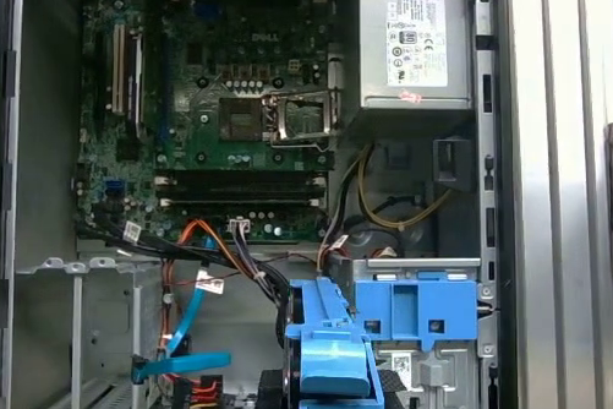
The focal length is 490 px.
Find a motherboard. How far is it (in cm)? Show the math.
Pixel: (208, 108)
Edge pixels: (80, 113), (334, 125)
Span in pixels = sqrt((334 - 80)**2 + (125 - 113)**2) = 254 px
Physical span ~ 24.8 cm
Depth = focal length * physical span / span in pixels = 490 * 24.8 / 254 = 47.8 cm
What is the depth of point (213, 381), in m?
0.339
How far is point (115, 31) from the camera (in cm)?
46.6
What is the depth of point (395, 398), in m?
0.133
